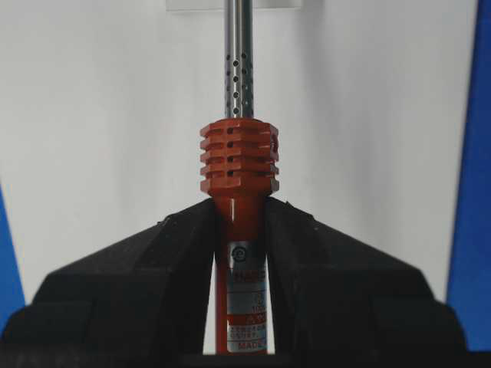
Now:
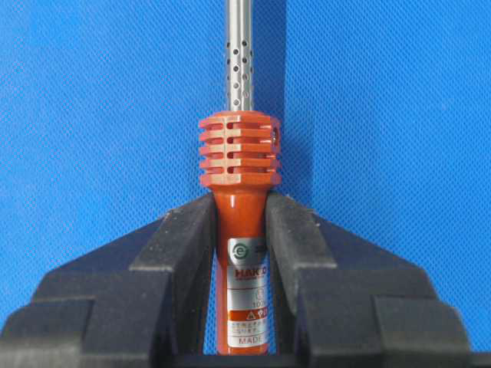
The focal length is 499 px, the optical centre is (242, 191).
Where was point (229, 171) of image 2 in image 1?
moved
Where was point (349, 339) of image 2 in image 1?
on the gripper
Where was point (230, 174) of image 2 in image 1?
moved
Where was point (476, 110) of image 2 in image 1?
out of view
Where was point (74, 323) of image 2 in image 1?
on the gripper
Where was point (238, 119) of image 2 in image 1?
moved
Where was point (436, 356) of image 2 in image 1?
on the gripper
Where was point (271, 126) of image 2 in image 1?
moved
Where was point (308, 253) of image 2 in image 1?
on the gripper
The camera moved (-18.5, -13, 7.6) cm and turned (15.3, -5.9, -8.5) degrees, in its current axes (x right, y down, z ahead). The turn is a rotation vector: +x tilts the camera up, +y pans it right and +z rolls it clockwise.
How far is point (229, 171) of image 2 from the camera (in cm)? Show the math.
In image 1: it moved, so can't triangulate
Depth ≈ 15.1 cm
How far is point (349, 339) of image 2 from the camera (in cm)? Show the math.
In image 1: it moves with the camera, so can't triangulate
Depth ≈ 7.0 cm
